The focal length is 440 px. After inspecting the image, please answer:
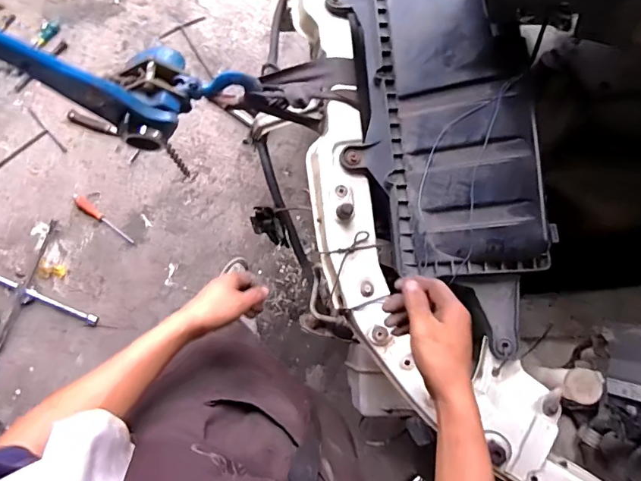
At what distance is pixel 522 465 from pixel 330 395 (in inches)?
38.34

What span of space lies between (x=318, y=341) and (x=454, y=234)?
97.4 centimetres

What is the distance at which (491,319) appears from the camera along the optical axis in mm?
631

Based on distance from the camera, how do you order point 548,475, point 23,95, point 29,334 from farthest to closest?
1. point 23,95
2. point 29,334
3. point 548,475

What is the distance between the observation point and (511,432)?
58.9 centimetres

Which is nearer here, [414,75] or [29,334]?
[414,75]

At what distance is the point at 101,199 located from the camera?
5.003ft

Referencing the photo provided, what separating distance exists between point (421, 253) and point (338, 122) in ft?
0.775

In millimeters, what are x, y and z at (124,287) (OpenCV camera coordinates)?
(-680, 163, 1460)

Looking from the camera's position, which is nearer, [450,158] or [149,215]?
[450,158]

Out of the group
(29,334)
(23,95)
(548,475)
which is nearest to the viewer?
(548,475)

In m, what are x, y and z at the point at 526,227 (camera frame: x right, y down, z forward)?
(0.264, -0.018, 0.597)

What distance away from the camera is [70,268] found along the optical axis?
145.8 cm

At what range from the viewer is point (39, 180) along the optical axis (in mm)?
1519

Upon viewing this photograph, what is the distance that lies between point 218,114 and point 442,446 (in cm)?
139.7

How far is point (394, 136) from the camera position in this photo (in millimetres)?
635

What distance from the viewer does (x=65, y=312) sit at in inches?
56.11

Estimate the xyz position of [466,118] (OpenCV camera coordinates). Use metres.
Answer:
(0.195, -0.165, 0.610)

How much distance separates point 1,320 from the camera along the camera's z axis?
139.9cm

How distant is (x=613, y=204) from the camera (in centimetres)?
87.3

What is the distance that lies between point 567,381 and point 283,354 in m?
1.022

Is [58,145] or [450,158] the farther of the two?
[58,145]

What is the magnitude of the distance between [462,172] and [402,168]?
78 mm
